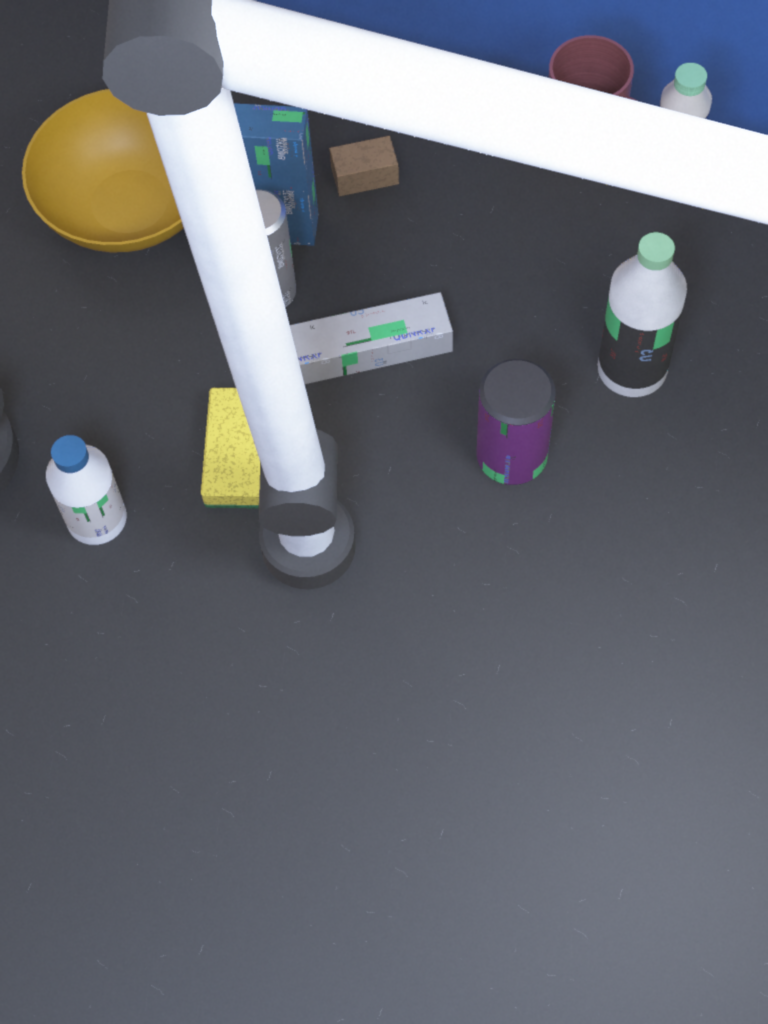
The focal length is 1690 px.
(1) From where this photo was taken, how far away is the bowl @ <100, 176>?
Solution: 1.71 meters
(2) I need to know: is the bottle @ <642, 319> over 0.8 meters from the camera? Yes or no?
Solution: yes
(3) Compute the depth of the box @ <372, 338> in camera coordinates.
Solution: 1.58 meters
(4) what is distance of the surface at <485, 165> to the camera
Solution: 1.71 meters
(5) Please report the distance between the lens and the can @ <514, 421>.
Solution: 1.44 meters
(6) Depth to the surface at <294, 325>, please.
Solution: 1.59 meters
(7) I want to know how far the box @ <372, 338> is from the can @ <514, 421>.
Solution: 0.20 meters
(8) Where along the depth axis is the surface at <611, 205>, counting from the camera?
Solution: 1.69 meters
